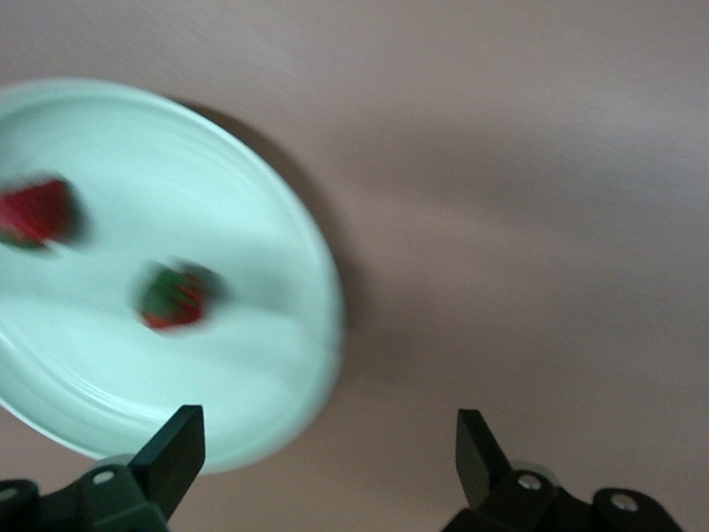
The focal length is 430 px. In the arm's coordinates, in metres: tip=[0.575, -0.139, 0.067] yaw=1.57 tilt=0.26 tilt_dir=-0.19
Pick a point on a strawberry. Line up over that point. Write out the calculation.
Strawberry: pixel (36, 211)
Spot straight below the gripper: (343, 347)
Gap right in the picture ≈ -0.135 m
Gap up in the picture ≈ 0.077 m
Picture right, in the arm's axes = (cos(yaw), sin(yaw)) = (cos(1.57), sin(1.57)) = (0.001, 1.000)
Picture up, in the arm's axes = (-sin(yaw), cos(yaw)) = (-1.000, 0.001)
Move = gap right × picture right + gap up × picture up = -0.135 × (0.001, 1.000) + 0.077 × (-1.000, 0.001) = (-0.077, -0.135) m
Goal = tip + move = (0.575, -0.139) + (-0.077, -0.135) = (0.498, -0.274) m
Distance to move = √((-0.077)² + (-0.135)²) = 0.155 m
Lined up before moving (within 0.02 m)? 0.155 ≥ 0.02, so no
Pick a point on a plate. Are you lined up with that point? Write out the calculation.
Plate: pixel (171, 191)
Spot straight below the gripper: (343, 347)
Gap right in the picture ≈ -0.077 m
Gap up in the picture ≈ 0.083 m
Picture right, in the arm's axes = (cos(yaw), sin(yaw)) = (cos(1.57), sin(1.57)) = (0.001, 1.000)
Picture up, in the arm's axes = (-sin(yaw), cos(yaw)) = (-1.000, 0.001)
Move = gap right × picture right + gap up × picture up = -0.077 × (0.001, 1.000) + 0.083 × (-1.000, 0.001) = (-0.083, -0.077) m
Goal = tip + move = (0.575, -0.139) + (-0.083, -0.077) = (0.492, -0.216) m
Distance to move = √((-0.083)² + (-0.077)²) = 0.113 m
Lined up (within 0.02 m)? 0.113 ≥ 0.02, so no
